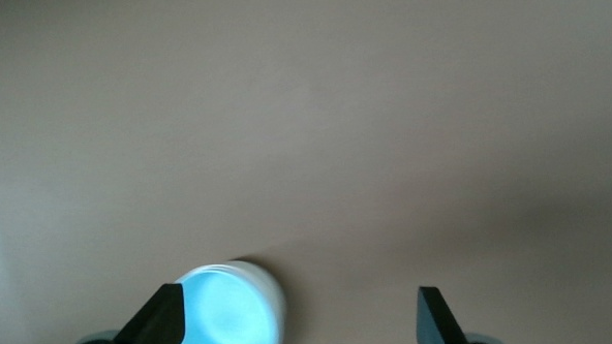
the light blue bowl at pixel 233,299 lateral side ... left
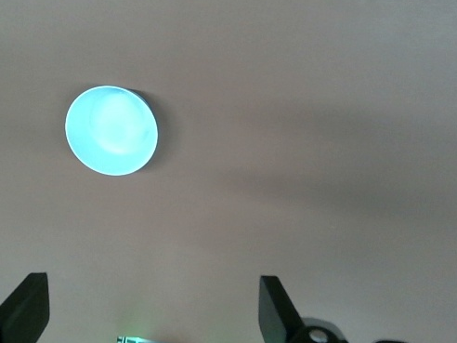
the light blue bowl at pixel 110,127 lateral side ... left
